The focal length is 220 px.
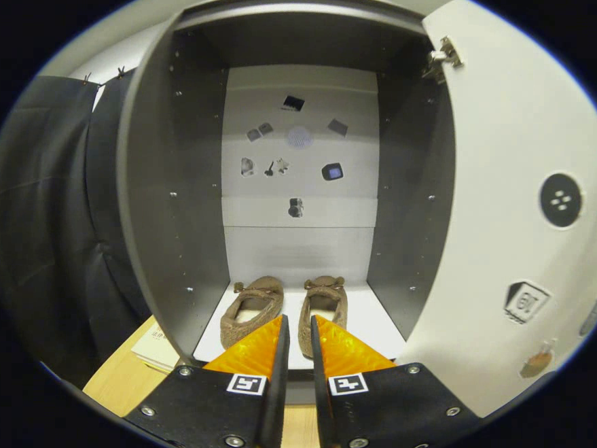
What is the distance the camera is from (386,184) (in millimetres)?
429

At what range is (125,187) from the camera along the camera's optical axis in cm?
17.3

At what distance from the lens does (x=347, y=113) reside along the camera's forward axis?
0.440 metres

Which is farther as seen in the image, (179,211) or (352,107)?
(352,107)

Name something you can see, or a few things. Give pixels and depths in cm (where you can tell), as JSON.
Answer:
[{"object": "metal hinge", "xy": [442, 58]}, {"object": "shoe cabinet", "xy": [179, 196], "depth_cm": 28.8}, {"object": "round black disc", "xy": [560, 200]}, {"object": "pale booklet", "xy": [156, 349], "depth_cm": 41.4}, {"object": "black curtain", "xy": [56, 229]}, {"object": "light wooden table", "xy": [120, 382]}]

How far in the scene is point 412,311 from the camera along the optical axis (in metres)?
0.292

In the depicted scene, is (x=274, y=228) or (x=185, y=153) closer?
(x=185, y=153)

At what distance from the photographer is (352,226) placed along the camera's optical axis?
0.497m

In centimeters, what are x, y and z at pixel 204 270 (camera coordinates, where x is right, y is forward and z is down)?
(-17.1, 37.1, 9.6)

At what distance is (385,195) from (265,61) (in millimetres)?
450

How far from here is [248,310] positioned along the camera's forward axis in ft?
1.166

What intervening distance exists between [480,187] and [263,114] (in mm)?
446

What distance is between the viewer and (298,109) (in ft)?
1.435

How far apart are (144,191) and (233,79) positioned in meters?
0.405

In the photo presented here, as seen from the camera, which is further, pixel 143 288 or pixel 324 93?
pixel 324 93

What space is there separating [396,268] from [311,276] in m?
0.220

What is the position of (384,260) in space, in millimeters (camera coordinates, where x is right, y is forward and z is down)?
(178, 434, 86)

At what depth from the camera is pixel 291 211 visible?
0.486 meters
